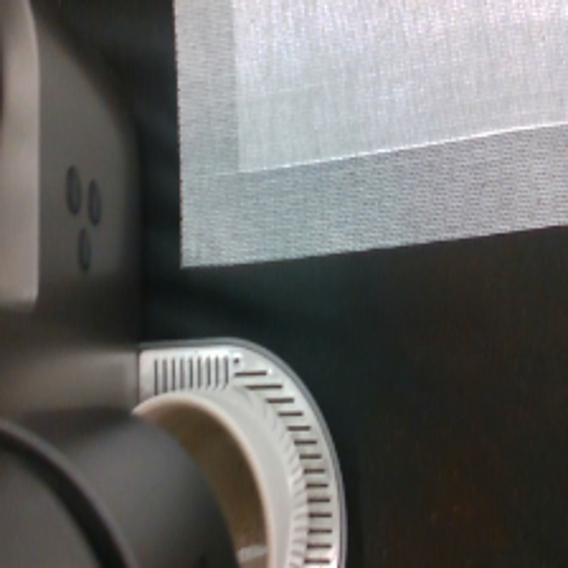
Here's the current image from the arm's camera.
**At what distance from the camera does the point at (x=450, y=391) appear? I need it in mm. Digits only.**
384

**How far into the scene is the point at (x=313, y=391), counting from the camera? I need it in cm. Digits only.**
39.6

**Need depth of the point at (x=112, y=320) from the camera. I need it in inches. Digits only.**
14.2

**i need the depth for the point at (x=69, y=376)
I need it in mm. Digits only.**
307

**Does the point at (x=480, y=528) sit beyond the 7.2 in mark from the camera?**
Yes.

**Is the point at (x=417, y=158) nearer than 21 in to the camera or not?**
Yes.

